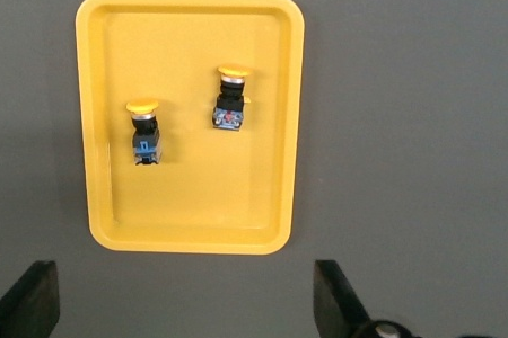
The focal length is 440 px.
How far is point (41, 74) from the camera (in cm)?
55.7
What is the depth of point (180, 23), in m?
0.530
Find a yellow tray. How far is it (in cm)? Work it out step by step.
Pixel: (217, 196)
Edges: (82, 121), (296, 125)
Size in the image = √((296 − 82)² + (125 − 121)²) = 214 px
Physical size ≈ 26.4 cm
Depth = focal length × physical size ÷ size in the image = 440 × 26.4 ÷ 214 = 54.3 cm
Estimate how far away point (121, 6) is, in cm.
51.0
